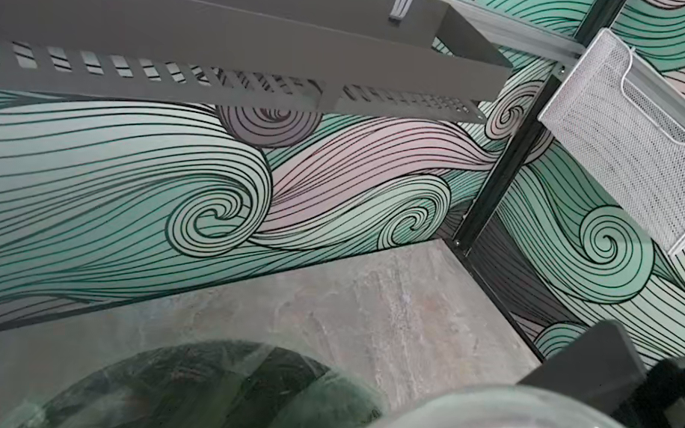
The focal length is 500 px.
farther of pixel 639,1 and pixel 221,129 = Pixel 639,1.
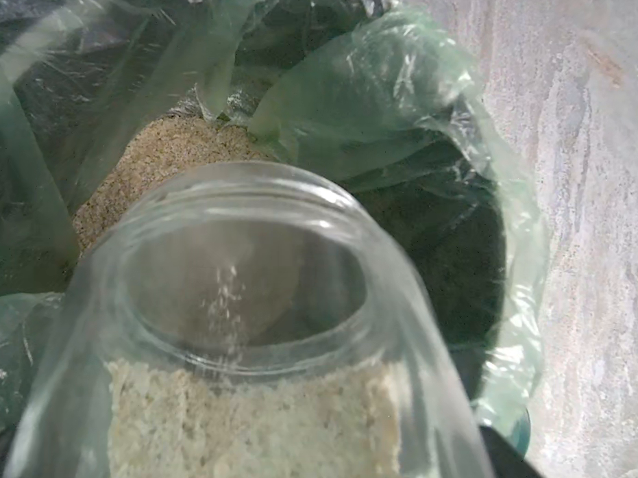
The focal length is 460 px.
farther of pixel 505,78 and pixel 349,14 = Pixel 505,78.
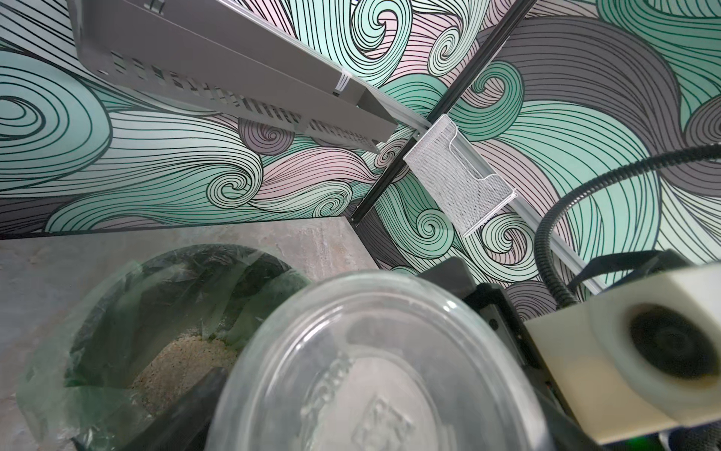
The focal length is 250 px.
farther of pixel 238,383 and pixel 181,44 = Pixel 181,44.
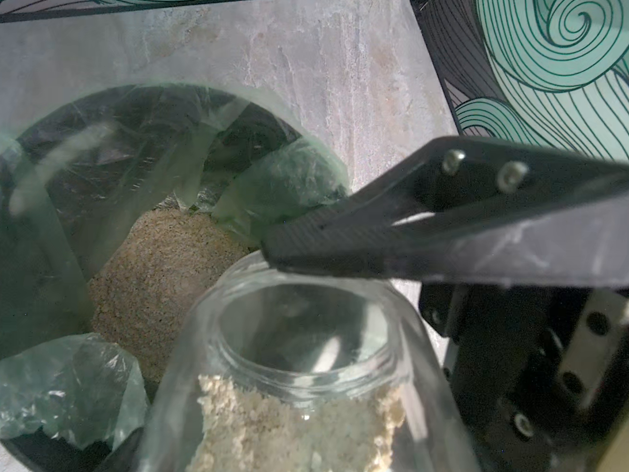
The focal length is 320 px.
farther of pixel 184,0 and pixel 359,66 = Pixel 359,66.
